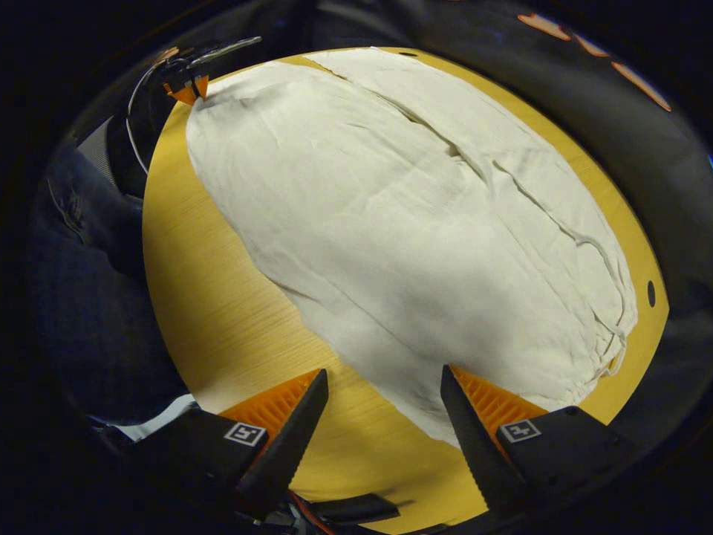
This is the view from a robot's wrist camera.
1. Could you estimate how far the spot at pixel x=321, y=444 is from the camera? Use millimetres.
about 126 millimetres
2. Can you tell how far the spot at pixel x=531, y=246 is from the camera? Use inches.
about 6.3 inches
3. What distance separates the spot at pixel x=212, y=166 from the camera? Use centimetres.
about 19.4 centimetres
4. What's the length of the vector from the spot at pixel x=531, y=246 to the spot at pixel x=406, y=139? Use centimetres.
about 15.7 centimetres
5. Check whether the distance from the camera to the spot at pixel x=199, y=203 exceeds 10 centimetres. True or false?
true
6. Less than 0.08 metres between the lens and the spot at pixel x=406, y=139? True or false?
false
